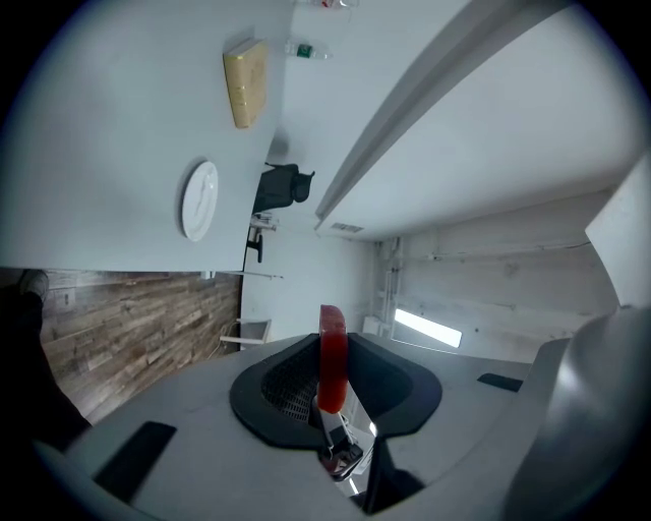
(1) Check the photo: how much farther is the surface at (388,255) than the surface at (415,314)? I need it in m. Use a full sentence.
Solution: Subtracting the depth of the surface at (415,314) from that of the surface at (388,255) gives 1.18 m.
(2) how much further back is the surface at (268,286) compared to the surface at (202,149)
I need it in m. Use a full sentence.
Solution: Relative to the surface at (202,149), the surface at (268,286) is further back by 2.82 m.
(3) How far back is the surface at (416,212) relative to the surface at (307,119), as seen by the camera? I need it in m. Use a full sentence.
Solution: The surface at (416,212) is more remote from the camera than the surface at (307,119) by 0.91 m.
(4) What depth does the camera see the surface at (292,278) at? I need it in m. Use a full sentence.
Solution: In this image, the depth of the surface at (292,278) is roughly 3.18 m.
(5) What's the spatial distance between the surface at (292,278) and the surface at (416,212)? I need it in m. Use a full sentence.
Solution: The real-world distance between the surface at (292,278) and the surface at (416,212) is approximately 2.55 m.
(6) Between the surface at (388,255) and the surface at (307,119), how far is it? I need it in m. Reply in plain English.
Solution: Straight-line distance, the surface at (307,119) to the surface at (388,255): 2.96 m.
